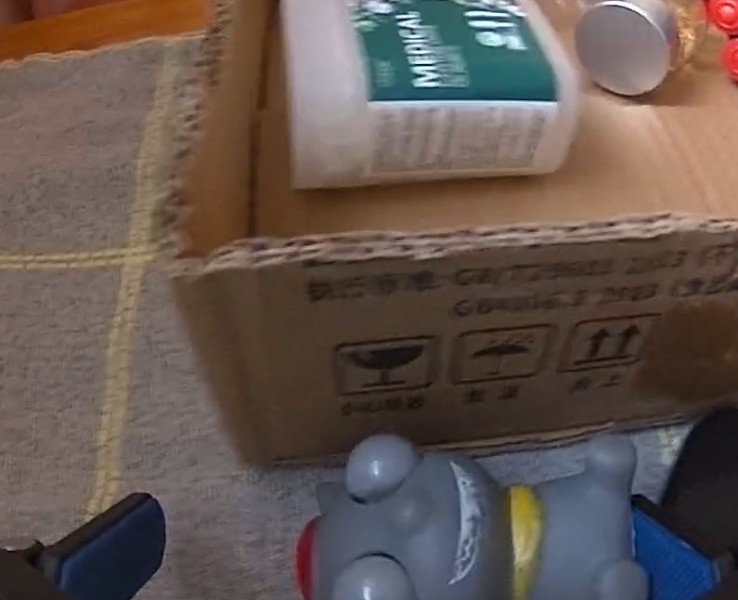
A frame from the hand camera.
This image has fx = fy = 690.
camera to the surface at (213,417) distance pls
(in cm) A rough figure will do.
Roughly 18 centimetres from the viewpoint.
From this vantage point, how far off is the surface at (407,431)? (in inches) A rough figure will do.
That's 6 inches.
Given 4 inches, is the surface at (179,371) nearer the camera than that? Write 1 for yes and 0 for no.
0
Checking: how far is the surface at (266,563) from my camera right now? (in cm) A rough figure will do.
16 centimetres, roughly.
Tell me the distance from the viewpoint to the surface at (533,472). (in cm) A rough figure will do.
17 centimetres, roughly.
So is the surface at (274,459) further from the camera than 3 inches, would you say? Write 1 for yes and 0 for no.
1
